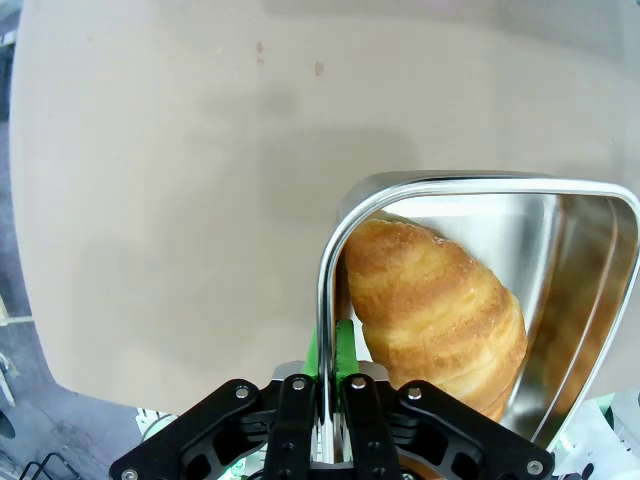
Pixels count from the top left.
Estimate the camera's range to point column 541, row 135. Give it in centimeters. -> roughly 31.9 centimeters
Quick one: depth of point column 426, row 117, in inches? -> roughly 12.4 inches
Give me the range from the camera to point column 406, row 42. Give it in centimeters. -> roughly 29.6 centimeters
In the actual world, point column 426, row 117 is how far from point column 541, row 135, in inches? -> roughly 5.2 inches
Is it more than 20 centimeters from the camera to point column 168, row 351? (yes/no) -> yes
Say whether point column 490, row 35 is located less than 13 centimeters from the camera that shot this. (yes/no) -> no
